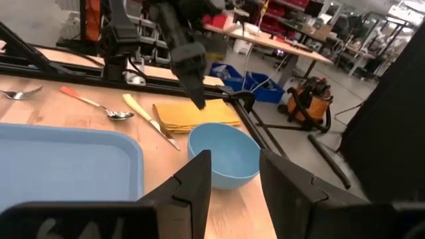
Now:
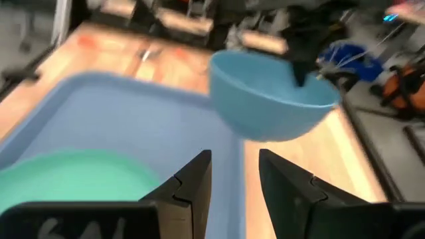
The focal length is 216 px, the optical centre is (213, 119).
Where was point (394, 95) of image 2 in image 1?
[295, 112]
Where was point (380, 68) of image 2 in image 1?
[281, 90]
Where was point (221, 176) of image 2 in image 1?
hidden
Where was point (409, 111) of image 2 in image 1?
[309, 123]
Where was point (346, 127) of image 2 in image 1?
hidden
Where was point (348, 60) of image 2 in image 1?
[257, 86]
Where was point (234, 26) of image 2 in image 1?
[130, 58]
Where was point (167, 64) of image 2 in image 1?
[52, 104]
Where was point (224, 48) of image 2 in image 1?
[123, 81]
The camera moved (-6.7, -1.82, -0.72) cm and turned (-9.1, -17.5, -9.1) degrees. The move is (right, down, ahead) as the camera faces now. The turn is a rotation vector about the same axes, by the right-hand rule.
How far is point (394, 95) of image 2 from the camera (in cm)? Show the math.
Same point in image 1: (295, 112)
Lens distortion: small
Corrected for the turn = (295, 112) rotated by (9.1, 17.5, 9.1) degrees = (389, 94)
Shift in x = 389 - 394 = -5 px, too small to triangulate
Depth: about 207.0 cm
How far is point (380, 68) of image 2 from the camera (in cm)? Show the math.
Same point in image 1: (281, 90)
Lens distortion: small
Corrected for the turn = (281, 90) rotated by (9.1, 17.5, 9.1) degrees = (376, 65)
Shift in x = 376 - 380 = -4 px, too small to triangulate
Depth: about 233.7 cm
